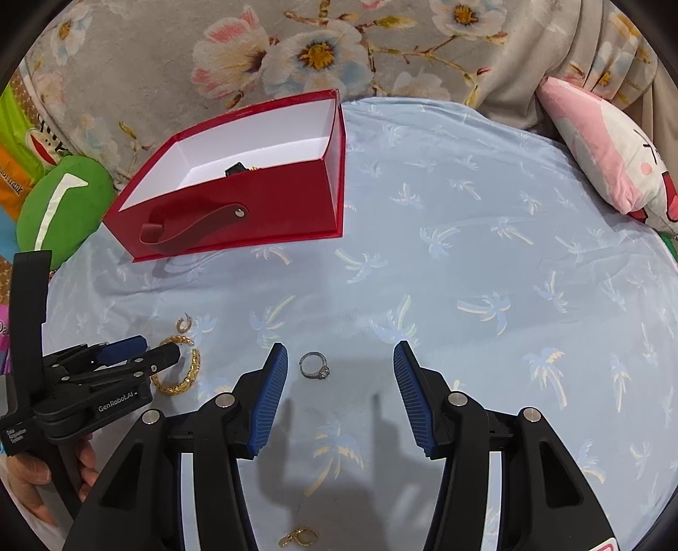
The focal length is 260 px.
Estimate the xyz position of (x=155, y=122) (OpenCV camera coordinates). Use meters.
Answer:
(-0.429, -0.377, 0.405)

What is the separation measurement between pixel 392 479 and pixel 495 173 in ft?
1.346

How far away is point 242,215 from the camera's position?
25.1 cm

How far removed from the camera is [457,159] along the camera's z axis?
35.7 cm

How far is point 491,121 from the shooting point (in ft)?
1.240

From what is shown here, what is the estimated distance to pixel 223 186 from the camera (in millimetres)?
220

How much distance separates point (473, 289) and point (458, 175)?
20.7 cm

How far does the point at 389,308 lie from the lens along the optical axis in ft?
0.692

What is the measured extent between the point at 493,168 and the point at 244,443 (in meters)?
0.450

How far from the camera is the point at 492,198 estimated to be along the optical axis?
0.950ft

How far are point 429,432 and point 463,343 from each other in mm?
133

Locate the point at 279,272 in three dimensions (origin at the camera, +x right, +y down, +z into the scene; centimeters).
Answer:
(-6.0, -1.2, 25.3)

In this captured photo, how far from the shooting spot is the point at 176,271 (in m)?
0.280

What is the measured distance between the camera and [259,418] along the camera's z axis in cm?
7.3

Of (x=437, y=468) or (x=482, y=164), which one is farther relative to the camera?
(x=482, y=164)

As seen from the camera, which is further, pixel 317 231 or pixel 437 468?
pixel 317 231

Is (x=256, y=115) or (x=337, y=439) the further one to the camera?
(x=256, y=115)
